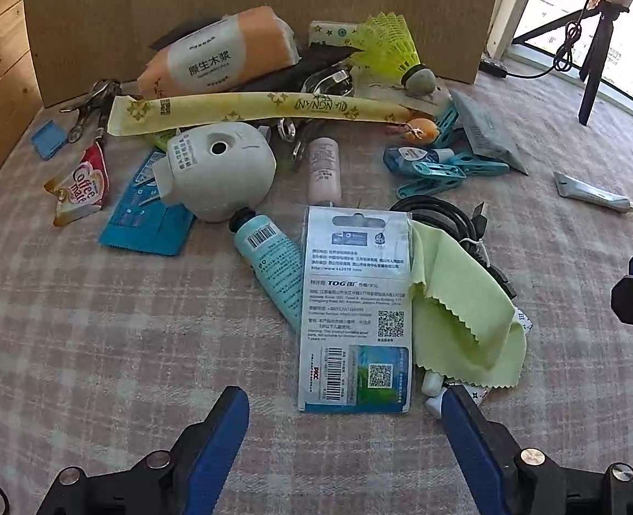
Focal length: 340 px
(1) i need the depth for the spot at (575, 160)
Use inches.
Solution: around 10.4in
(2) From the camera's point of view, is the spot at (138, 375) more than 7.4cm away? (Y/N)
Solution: Y
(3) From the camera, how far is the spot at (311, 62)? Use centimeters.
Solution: around 21.9cm
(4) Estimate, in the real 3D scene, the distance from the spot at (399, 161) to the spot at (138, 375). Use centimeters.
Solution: around 20.4cm
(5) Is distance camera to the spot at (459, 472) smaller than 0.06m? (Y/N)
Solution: N
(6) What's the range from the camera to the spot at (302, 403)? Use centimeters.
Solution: around 14.9cm
